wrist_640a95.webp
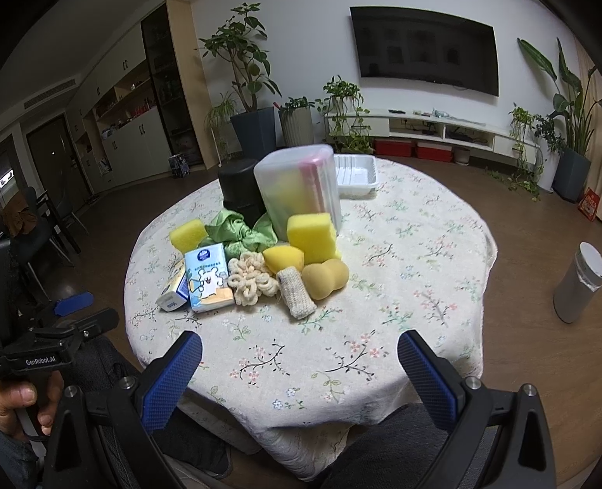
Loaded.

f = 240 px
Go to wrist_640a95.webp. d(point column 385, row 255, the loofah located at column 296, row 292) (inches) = 5.4
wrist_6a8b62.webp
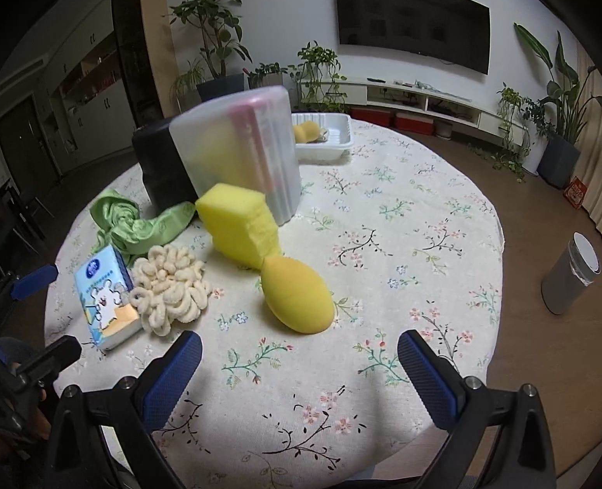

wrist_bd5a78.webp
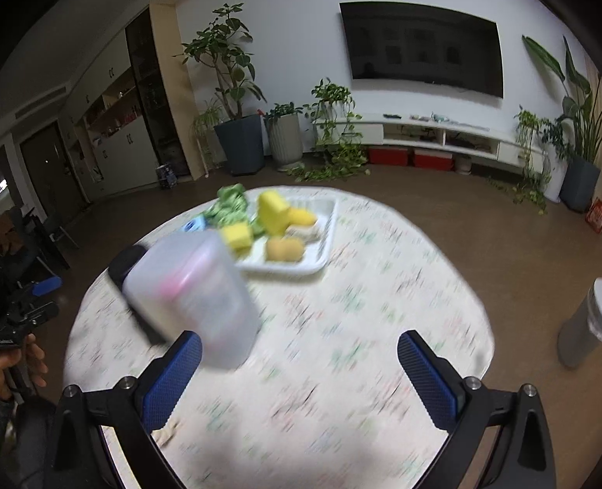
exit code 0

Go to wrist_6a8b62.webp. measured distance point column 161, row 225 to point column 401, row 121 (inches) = 81.8
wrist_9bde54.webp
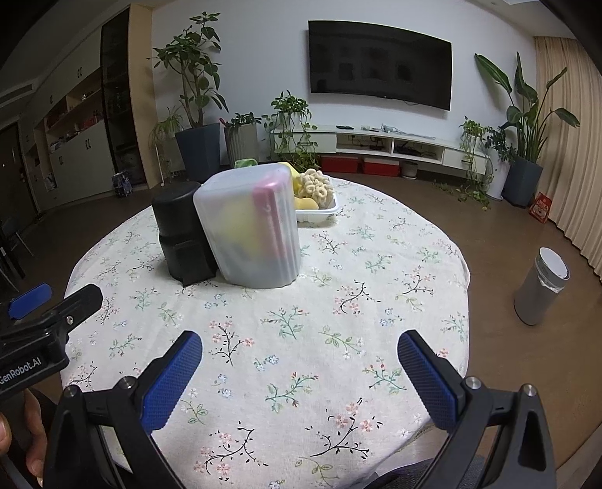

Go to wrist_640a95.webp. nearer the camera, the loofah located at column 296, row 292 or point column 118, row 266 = loofah located at column 296, row 292
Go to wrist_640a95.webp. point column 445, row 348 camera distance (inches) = 7.6
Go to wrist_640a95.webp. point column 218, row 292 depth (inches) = 10.2
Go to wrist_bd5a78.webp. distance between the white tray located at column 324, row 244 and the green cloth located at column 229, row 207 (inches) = 7.1
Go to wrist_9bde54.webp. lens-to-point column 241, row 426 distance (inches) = 5.7
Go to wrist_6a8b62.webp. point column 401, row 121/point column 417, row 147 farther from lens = point column 401, row 121
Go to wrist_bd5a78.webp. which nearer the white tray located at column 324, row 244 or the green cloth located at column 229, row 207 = white tray
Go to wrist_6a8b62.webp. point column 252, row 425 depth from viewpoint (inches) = 4.3
